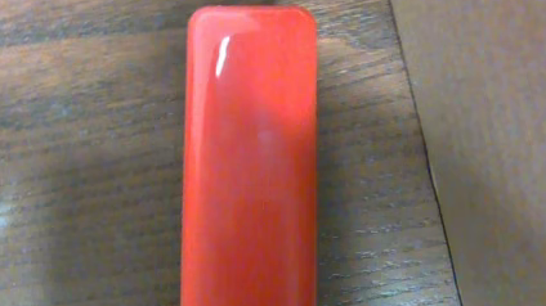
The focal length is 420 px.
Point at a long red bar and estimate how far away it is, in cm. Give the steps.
Pixel: (250, 194)
Opposite edges: (183, 224), (315, 226)
Size in the image = sqrt((315 - 183)^2 + (226 - 224)^2) = 132 px
Actual size ≈ 2.1 cm
Distance = focal length * actual size / size in the image = 420 * 2.1 / 132 = 6.7 cm
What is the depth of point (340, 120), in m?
0.096
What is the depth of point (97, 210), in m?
0.098
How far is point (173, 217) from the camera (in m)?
0.097
